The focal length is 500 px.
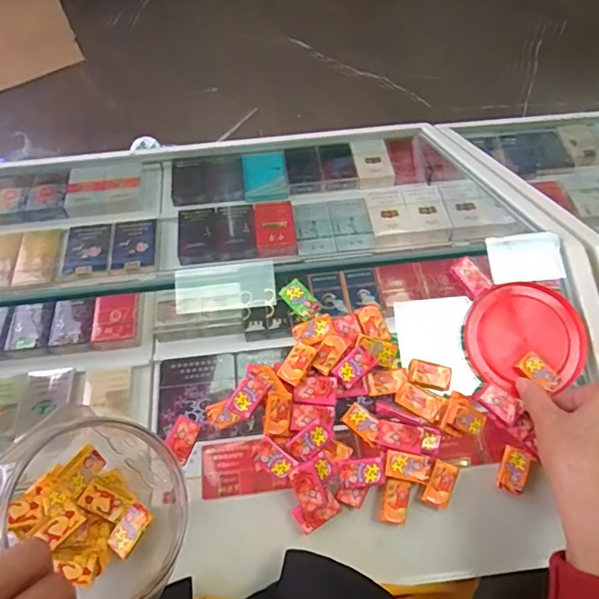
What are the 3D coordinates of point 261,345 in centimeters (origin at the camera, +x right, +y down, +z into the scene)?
(-4.8, 5.7, 62.7)

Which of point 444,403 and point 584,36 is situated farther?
point 584,36

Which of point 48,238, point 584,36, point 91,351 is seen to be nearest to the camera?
point 91,351

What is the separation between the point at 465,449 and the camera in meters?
0.534

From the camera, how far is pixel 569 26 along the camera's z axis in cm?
146.8

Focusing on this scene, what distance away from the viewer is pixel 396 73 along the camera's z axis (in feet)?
4.967

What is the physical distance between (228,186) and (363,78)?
0.939 metres

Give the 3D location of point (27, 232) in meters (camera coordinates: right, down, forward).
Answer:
(-0.391, -0.096, 0.718)

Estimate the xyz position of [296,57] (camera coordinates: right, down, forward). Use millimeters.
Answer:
(-9, -723, 1489)

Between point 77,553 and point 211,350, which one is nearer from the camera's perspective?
point 77,553

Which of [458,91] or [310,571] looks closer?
[310,571]

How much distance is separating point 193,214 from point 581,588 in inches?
23.85

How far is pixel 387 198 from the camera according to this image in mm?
733

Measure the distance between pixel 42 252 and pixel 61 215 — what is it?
0.062 m

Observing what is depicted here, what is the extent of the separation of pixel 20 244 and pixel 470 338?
2.044ft

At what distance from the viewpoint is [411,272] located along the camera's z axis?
0.662m

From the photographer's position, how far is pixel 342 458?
401mm

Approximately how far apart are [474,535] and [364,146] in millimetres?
576

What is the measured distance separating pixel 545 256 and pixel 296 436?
0.920ft

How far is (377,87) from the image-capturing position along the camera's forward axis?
1.490 meters

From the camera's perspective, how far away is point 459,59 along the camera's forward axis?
60.20 inches

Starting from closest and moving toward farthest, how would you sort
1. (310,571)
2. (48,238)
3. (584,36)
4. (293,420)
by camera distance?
1. (310,571)
2. (293,420)
3. (48,238)
4. (584,36)

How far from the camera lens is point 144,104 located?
56.71 inches
